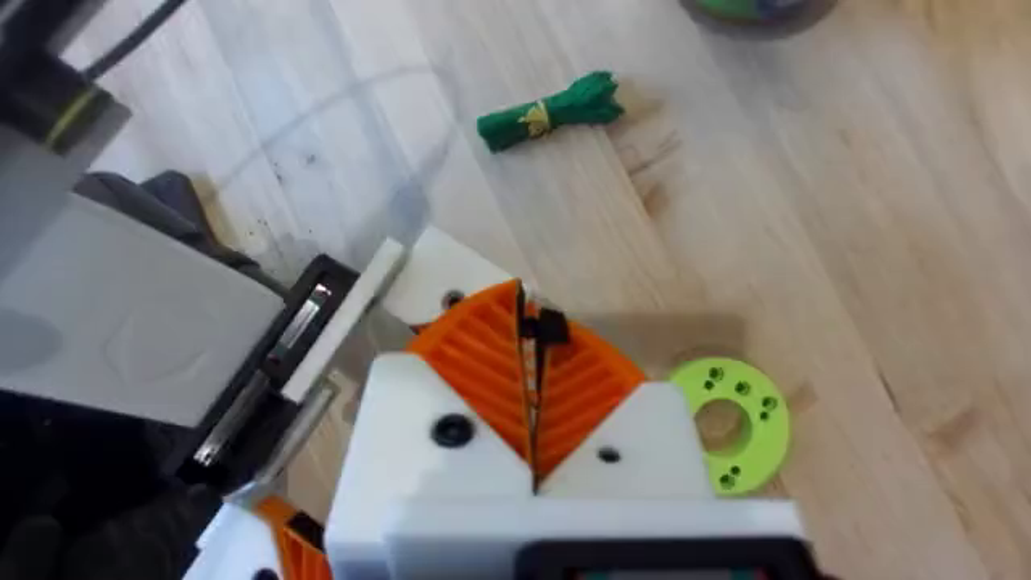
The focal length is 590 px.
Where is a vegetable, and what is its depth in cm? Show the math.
Location: (550, 111)
Edge pixels: (476, 130), (616, 93)
Size in pixels = √((616 − 476)² + (130 − 93)²) = 145 px
Physical size ≈ 9.8 cm
Distance from the camera = focal length × physical size / size in pixels = 590 × 9.8 / 145 = 39.9 cm
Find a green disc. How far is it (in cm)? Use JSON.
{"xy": [728, 422], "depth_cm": 39.7}
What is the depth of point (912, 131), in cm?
40.7
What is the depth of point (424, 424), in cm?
14.3
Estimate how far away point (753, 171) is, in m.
0.410
